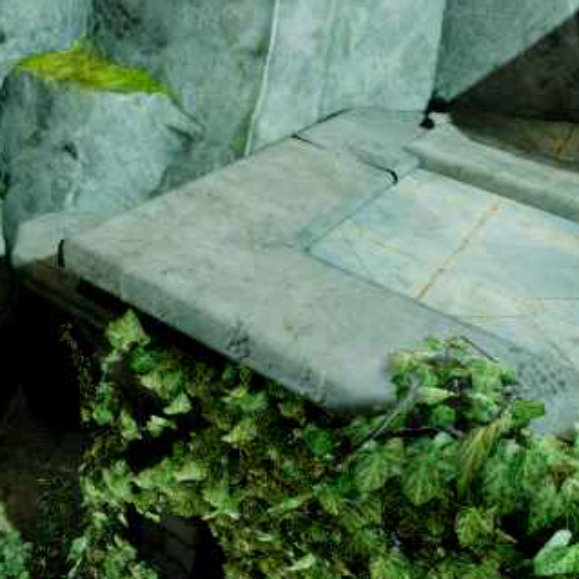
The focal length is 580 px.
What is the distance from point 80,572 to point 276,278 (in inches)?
135

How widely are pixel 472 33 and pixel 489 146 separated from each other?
0.93 metres

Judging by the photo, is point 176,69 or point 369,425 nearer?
point 369,425

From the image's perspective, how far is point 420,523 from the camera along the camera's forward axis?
2.40m

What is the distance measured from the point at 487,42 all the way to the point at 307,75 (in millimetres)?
1537

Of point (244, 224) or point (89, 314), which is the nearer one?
point (244, 224)

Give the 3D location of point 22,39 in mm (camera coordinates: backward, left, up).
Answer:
(-4750, 2140, 1936)

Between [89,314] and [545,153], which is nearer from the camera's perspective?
[89,314]

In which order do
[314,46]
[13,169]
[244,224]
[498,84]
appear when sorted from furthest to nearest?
[498,84] → [13,169] → [314,46] → [244,224]

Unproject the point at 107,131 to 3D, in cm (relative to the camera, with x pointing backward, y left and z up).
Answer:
(-456, 142, 117)

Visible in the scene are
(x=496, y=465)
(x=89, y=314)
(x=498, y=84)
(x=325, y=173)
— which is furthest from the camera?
(x=498, y=84)

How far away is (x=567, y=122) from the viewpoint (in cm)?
543

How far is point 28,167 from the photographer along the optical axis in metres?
4.87

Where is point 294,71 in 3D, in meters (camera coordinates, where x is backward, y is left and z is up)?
(-4.54, 0.02, 1.48)

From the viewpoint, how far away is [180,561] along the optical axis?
3947mm

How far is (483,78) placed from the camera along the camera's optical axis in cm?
536

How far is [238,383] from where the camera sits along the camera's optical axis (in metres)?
2.45

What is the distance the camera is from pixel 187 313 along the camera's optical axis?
243 cm

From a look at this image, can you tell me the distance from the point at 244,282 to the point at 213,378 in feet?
1.58

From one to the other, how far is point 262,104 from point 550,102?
93.9 inches

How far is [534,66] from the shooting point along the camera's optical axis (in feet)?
17.2

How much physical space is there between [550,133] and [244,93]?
2498mm

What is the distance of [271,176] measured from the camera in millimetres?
3744
